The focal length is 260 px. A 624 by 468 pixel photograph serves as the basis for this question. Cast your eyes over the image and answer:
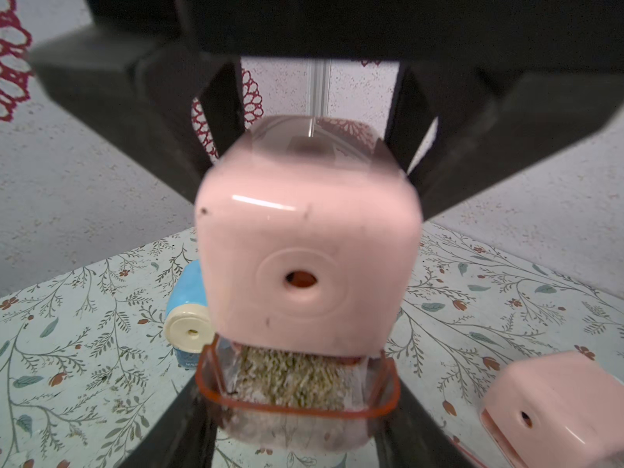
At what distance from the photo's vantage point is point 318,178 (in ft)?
0.19

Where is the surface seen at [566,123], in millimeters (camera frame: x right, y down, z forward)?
(43, -18, 47)

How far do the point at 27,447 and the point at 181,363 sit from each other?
0.12m

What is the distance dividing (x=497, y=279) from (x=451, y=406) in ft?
0.72

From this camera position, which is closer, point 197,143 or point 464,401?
point 197,143

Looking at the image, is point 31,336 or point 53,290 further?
point 53,290

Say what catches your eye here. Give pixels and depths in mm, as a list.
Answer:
- sharpener (309,250): 55 mm

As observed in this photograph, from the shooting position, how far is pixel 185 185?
2.55 inches

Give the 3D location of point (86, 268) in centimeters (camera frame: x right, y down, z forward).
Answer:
(-32.2, 4.6, 35.2)

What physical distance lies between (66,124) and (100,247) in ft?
0.61

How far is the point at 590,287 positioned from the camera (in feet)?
1.27

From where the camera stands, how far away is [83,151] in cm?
36.3

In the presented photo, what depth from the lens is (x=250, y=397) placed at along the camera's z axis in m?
0.07

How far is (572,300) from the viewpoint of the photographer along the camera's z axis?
14.34 inches

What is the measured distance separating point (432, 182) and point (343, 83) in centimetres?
61.7

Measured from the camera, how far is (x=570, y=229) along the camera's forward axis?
1.387 feet

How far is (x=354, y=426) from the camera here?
0.238 ft
